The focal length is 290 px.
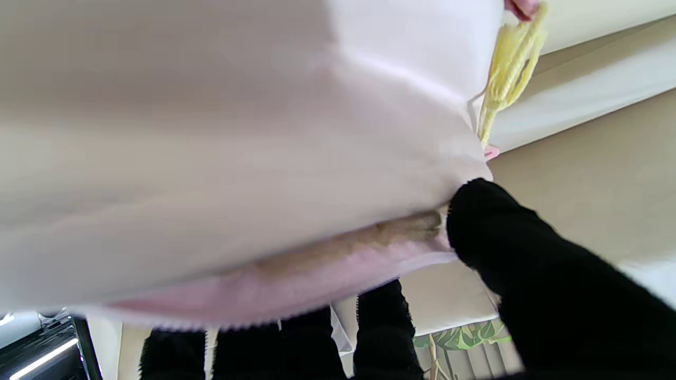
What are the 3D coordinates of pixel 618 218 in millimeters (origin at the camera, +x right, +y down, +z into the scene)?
(380, 37, 368)

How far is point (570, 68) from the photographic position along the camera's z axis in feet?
1.18

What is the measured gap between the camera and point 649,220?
0.36 m

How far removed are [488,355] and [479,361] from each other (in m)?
0.02

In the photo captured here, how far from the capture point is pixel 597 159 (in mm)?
370

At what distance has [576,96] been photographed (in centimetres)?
35.9

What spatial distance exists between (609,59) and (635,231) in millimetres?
222

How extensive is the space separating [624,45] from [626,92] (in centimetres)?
5.8

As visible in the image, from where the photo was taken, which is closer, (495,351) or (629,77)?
(629,77)

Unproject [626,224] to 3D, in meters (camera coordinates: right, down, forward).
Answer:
(0.389, 0.045, 0.367)

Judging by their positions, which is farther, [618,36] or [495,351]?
[495,351]

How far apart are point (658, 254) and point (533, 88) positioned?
27.1cm

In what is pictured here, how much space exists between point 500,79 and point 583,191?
328 mm

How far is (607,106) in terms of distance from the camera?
355 millimetres

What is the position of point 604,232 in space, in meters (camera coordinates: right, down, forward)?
(0.365, 0.056, 0.371)

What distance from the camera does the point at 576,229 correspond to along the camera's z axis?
14.81 inches

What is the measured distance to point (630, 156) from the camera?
14.25 inches

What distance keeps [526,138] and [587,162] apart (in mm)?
84

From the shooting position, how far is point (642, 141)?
1.177 ft

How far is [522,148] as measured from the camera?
387 millimetres
